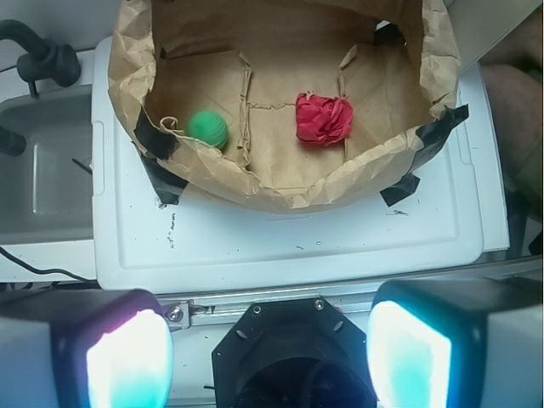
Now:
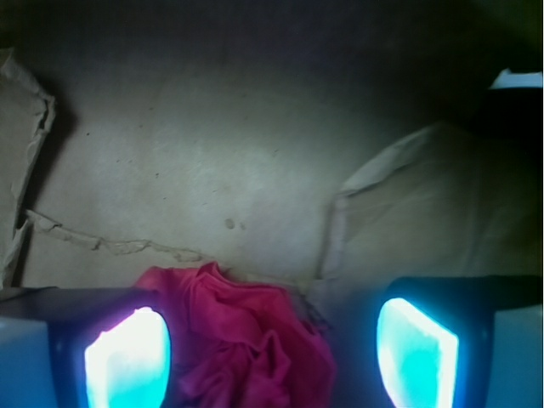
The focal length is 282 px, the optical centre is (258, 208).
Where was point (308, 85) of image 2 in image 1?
[320, 46]
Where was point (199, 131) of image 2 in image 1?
[291, 67]
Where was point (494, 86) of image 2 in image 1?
[376, 29]
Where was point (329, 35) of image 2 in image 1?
[323, 29]
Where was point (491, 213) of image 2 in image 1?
[387, 66]
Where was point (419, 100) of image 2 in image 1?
[355, 41]
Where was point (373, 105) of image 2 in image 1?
[342, 47]
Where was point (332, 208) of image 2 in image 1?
[338, 79]
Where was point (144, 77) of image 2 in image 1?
[270, 56]
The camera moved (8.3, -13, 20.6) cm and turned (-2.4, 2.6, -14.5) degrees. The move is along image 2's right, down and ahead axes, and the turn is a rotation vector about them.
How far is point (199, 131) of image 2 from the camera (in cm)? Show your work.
Same point in image 1: (291, 67)
Lens distortion: small
Corrected for the turn = (291, 67) rotated by (2.4, -2.6, 14.5) degrees = (315, 65)
Parallax in x = 315 - 199 = 116 px
Pixels from centre = 315 - 258 = 57 px
Depth = (focal length * move right - pixels from centre * move ahead) / parallax = (282 * 8.3 - 57 * 20.6) / 116 = (2340.6 - 1174.2) / 116 = 1166.4 / 116 = 10.1 cm
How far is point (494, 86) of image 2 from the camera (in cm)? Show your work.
Same point in image 1: (376, 29)
Lens distortion: too large to triangulate
Estimated depth ≈ 8.5 cm
